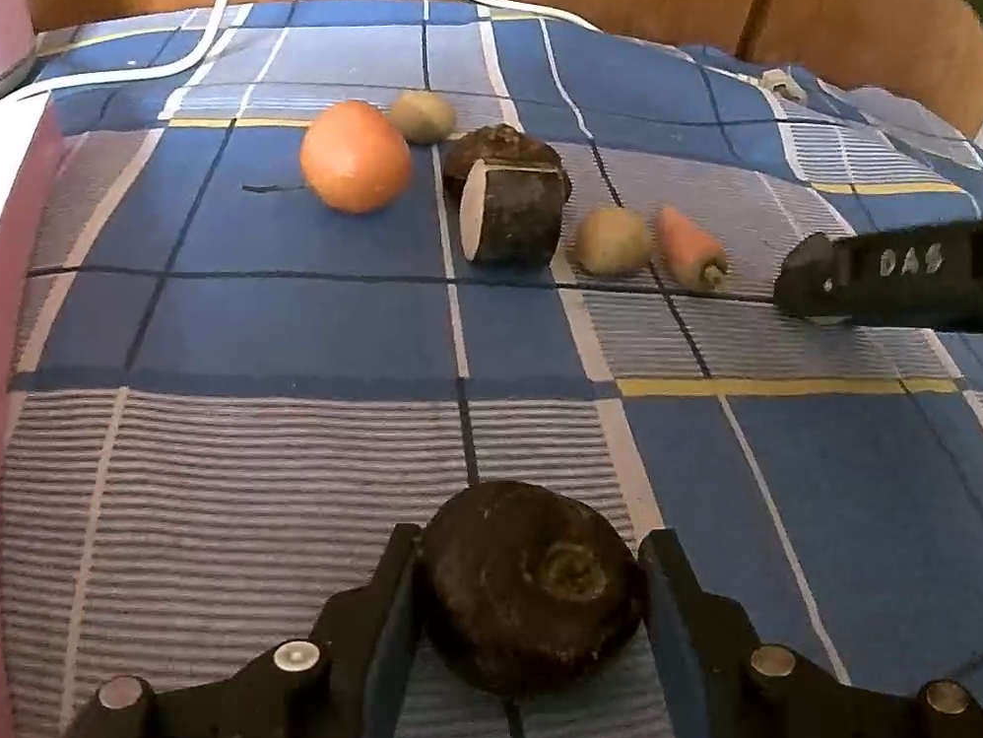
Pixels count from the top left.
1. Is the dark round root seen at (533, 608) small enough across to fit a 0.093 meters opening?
Yes.
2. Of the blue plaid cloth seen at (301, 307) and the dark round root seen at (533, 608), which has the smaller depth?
The dark round root.
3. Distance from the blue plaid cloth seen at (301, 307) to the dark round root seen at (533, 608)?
0.119 meters.
